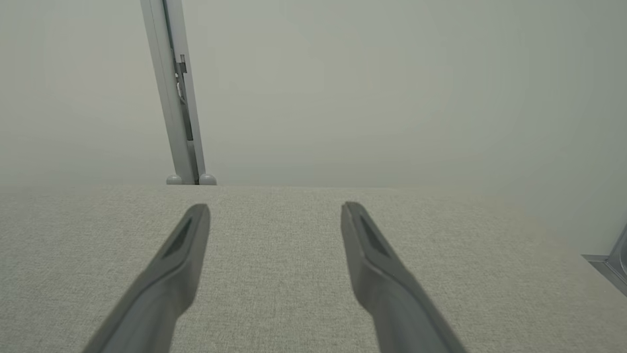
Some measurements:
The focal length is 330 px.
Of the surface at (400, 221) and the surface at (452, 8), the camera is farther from the surface at (452, 8).
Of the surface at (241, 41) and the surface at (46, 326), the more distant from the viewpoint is the surface at (241, 41).
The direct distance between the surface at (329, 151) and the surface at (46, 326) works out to 566 mm.
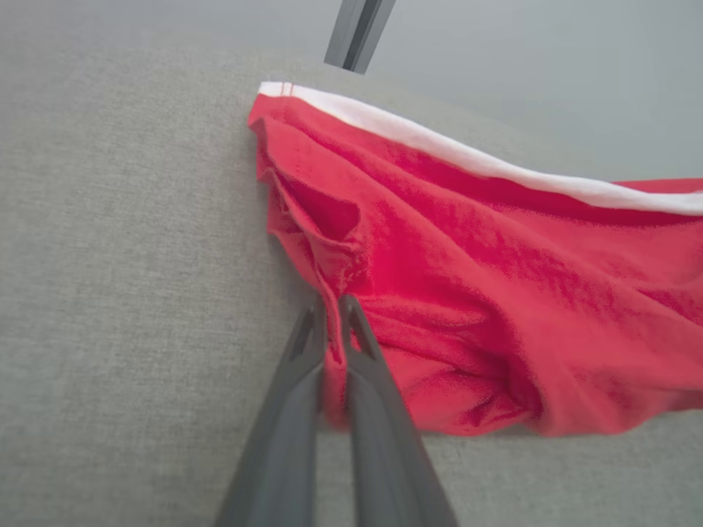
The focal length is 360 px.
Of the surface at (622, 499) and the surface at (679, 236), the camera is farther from the surface at (679, 236).
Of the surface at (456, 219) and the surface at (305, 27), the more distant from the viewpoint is the surface at (305, 27).
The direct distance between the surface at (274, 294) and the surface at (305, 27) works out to 518 mm.
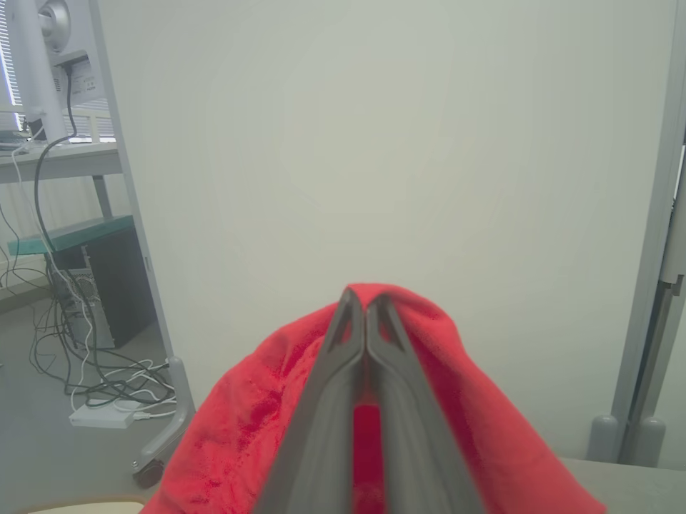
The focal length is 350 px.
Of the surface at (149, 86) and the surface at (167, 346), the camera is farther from the surface at (167, 346).
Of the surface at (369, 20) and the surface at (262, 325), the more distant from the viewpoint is the surface at (262, 325).
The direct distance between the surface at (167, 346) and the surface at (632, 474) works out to 897 mm.
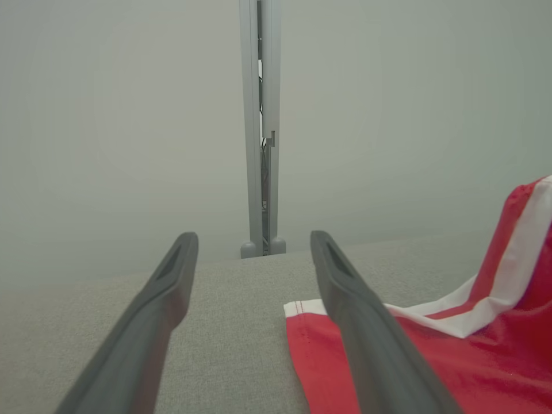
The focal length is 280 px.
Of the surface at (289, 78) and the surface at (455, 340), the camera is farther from the surface at (289, 78).
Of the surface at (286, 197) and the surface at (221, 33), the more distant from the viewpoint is the surface at (286, 197).
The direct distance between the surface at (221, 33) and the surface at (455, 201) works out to 701 mm.
